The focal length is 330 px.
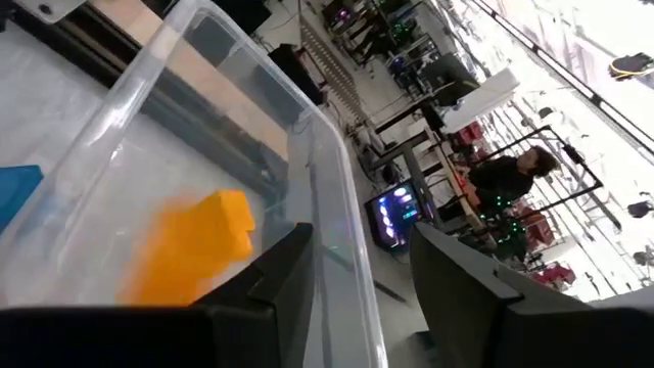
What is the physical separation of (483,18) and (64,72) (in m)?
5.03

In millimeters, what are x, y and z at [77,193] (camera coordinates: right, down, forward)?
(-76, 3, 100)

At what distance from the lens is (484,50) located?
4245mm

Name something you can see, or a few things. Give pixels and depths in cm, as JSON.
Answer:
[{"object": "yellow block", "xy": [195, 245], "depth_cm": 28.5}]

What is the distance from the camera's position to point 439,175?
11.418ft

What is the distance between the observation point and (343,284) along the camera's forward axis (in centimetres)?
24.7

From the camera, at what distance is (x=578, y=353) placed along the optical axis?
0.04 metres

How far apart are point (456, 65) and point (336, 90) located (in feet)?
4.34

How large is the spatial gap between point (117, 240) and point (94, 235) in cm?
1.6

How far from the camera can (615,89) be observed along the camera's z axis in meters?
3.25

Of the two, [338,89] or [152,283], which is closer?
[152,283]

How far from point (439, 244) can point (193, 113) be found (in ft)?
1.04

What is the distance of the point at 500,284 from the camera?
0.214 feet

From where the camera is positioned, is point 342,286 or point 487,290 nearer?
point 487,290

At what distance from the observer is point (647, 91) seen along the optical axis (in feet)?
9.84

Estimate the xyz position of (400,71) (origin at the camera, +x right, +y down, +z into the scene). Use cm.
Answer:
(102.9, -156.1, 455.7)

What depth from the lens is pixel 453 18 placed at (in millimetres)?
4446

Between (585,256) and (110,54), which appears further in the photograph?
(585,256)
